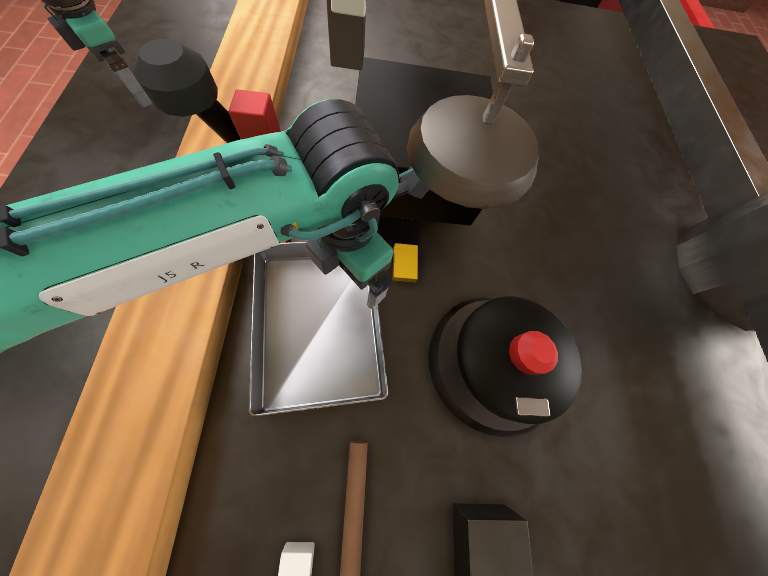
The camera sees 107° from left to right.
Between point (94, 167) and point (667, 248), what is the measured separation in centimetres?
118.1

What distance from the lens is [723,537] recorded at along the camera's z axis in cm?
43.9

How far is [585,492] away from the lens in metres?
0.440

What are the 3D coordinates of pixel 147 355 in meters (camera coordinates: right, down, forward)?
(-0.328, 0.094, 0.397)

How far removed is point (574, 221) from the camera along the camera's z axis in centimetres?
62.3

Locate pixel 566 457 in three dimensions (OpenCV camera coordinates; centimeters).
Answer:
(29.0, 26.9, 45.5)

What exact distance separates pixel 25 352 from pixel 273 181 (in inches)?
21.62

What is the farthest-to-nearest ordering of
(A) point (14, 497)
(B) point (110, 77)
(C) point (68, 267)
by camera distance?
1. (B) point (110, 77)
2. (A) point (14, 497)
3. (C) point (68, 267)

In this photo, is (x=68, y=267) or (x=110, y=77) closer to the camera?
(x=68, y=267)

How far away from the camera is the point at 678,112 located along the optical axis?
674 mm

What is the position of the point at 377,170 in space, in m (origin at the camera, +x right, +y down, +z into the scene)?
(-0.004, -0.081, 0.197)

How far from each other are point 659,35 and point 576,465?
1053 millimetres

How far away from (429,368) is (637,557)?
15.60 inches

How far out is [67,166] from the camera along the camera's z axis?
541 mm

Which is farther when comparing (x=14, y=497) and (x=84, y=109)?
(x=84, y=109)

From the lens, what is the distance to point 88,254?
0.522 ft

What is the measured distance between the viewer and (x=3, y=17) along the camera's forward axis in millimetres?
1798

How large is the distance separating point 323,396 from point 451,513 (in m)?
0.249

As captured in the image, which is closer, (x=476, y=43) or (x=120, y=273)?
(x=120, y=273)

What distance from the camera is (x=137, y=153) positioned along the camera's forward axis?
567 millimetres

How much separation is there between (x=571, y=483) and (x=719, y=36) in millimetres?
1518

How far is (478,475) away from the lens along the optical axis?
433 mm

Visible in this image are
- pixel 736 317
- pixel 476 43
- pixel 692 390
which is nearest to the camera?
pixel 692 390
